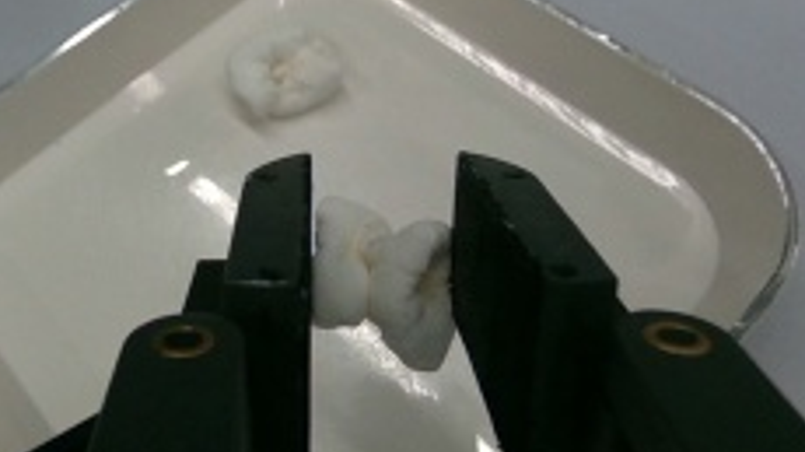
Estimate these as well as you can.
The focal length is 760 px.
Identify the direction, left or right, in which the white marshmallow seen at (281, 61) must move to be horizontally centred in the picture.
right

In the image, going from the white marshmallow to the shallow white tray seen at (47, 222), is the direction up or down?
down

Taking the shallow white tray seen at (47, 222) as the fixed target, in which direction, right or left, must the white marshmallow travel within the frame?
left

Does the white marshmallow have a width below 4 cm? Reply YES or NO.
YES

